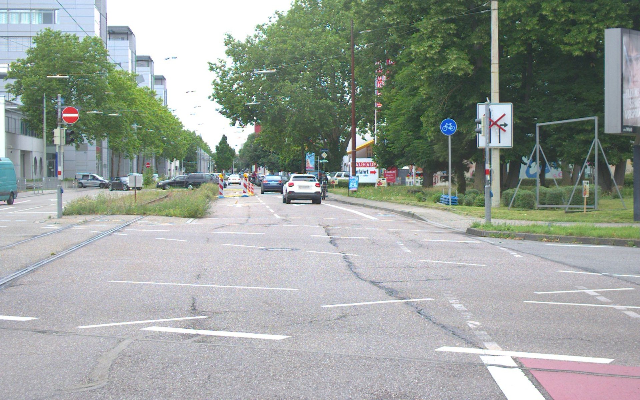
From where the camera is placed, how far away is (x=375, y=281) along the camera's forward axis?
16.3 metres

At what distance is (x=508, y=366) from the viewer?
356 inches

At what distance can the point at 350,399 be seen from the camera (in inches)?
309

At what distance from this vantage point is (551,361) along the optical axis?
9286 mm

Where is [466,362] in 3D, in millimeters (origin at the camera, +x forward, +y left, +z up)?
(9181, -1198, -1332)

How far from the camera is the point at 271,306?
1318cm

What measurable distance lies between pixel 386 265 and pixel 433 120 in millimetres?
42526

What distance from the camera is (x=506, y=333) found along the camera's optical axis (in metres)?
11.0

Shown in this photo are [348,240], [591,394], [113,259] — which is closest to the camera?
[591,394]

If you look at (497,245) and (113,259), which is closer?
(113,259)

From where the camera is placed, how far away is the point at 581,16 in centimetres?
5533

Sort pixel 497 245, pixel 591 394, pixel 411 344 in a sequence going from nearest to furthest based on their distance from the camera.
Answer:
pixel 591 394, pixel 411 344, pixel 497 245

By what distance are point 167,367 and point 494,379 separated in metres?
2.56

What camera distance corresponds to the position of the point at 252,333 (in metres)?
10.9

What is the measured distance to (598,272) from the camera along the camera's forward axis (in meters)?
18.0

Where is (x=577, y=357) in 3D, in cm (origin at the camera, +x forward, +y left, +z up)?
(956, -217, -134)

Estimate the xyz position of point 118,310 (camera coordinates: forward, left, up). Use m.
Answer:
(12.75, 2.23, -1.27)

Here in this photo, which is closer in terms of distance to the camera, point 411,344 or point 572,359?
point 572,359

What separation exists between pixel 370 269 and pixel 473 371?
959cm

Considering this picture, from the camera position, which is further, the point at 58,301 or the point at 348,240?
the point at 348,240

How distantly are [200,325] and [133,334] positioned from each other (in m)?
0.89

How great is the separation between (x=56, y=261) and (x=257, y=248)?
4.75 metres

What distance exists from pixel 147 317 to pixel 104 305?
1155 mm
